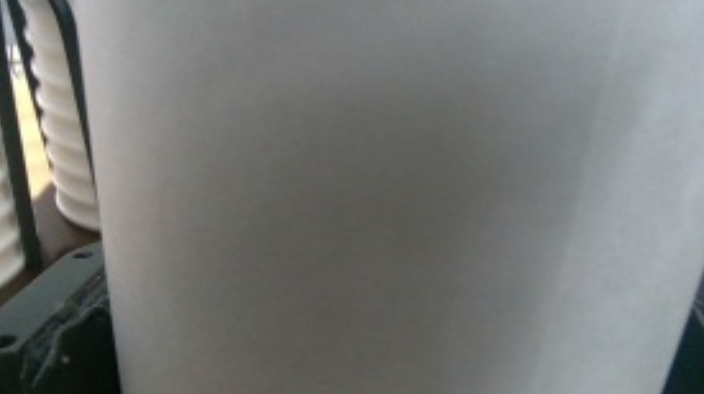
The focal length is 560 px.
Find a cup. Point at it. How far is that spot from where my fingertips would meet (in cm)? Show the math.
Where the fingertips would meet: at (385, 308), depth ≈ 11.2 cm
Cup: at (408, 262), depth ≈ 4.7 cm
Forward = object depth - fingertip depth = 4.7 - 11.2 = -6.5 cm
Right of the fingertips ≈ -0.4 cm
Down from the fingertips ≈ -0.8 cm
Total distance = √(forward² + right² + down²) = √((-6.5)² + (-0.4)² + (-0.8)²) = 6.6 cm
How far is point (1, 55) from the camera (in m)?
0.20
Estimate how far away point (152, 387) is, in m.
0.06
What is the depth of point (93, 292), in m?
0.08
